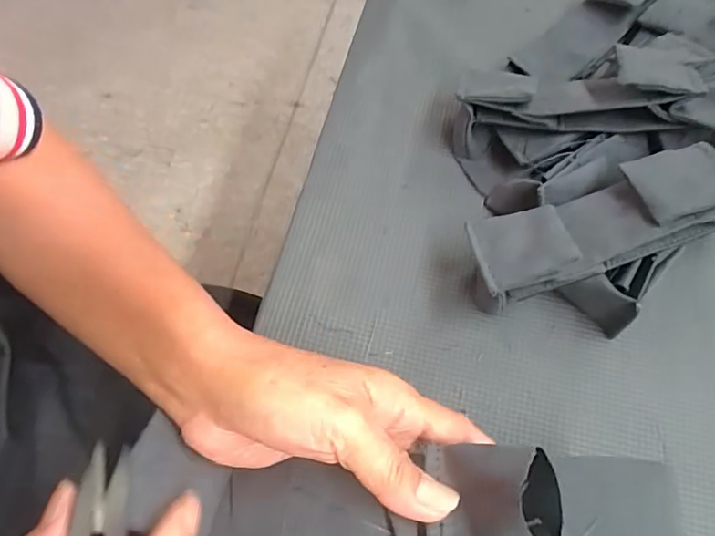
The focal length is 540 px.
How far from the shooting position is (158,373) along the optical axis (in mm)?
221

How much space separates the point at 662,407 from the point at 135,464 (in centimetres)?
27.1

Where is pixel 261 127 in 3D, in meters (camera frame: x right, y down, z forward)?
(-0.279, -0.417, 1.599)

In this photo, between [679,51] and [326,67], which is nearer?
[679,51]

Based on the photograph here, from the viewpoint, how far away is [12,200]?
26.1 centimetres

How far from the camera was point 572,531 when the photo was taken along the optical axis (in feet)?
0.707

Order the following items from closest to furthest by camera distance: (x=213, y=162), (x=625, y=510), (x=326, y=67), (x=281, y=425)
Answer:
(x=281, y=425) → (x=625, y=510) → (x=213, y=162) → (x=326, y=67)

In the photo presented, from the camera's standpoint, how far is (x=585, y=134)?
334 mm

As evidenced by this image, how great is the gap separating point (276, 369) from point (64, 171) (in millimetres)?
156

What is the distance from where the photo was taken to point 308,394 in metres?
0.197

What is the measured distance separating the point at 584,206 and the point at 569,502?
0.162 metres

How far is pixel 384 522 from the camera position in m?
0.216

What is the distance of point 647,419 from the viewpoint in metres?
0.295

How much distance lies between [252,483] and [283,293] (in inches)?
5.09

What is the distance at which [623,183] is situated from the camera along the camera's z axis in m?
0.299

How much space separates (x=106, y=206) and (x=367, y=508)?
18.0 centimetres

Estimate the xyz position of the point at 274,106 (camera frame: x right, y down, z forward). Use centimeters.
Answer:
(-23.4, -46.4, 154.7)

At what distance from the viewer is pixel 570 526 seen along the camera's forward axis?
0.710ft

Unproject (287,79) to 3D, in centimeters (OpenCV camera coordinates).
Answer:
(-20.6, -56.8, 162.2)

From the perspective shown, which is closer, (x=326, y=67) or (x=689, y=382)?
(x=689, y=382)

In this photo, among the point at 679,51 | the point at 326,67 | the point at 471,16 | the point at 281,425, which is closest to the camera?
the point at 281,425

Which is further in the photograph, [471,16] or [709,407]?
[471,16]

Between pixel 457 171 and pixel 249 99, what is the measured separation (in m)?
1.391
